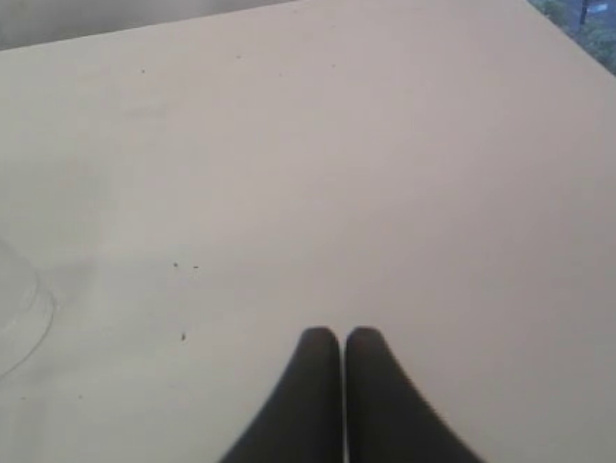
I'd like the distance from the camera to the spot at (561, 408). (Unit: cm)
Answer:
30 cm
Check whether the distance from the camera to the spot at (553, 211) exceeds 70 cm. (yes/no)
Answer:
no
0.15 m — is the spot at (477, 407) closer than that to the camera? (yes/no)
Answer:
no
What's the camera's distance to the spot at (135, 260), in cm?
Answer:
41 cm
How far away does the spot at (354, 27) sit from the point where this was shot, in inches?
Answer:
25 in
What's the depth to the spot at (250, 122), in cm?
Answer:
51 cm
